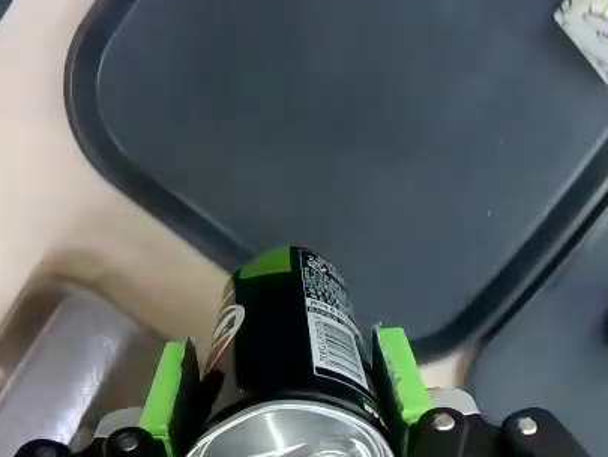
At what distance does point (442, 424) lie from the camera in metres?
0.10

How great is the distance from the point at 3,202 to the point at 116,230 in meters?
0.07

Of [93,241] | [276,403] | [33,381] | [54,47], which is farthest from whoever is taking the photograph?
[33,381]

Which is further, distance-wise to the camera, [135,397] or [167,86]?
[135,397]

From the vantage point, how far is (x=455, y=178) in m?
0.28

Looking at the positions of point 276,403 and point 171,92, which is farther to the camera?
point 171,92

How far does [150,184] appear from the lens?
0.27 meters

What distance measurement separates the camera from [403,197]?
27.7cm

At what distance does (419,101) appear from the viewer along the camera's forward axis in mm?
261

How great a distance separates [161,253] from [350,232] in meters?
0.10

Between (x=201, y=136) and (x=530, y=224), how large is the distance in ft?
0.60

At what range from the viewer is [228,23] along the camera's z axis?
0.24m

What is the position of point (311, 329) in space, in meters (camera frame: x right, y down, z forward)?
(0.002, 0.024, 0.130)

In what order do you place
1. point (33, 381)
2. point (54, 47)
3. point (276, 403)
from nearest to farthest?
point (276, 403) < point (54, 47) < point (33, 381)

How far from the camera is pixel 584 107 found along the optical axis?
0.27m

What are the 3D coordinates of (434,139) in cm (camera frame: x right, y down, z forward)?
(6.6, -4.4, 26.7)

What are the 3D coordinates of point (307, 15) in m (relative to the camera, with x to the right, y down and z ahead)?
(0.003, -0.100, 0.244)

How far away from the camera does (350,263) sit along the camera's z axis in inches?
11.31

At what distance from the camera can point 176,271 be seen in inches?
11.21

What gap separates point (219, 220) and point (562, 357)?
23.0 cm

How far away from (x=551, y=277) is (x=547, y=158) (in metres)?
0.07

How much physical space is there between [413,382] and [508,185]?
0.19m
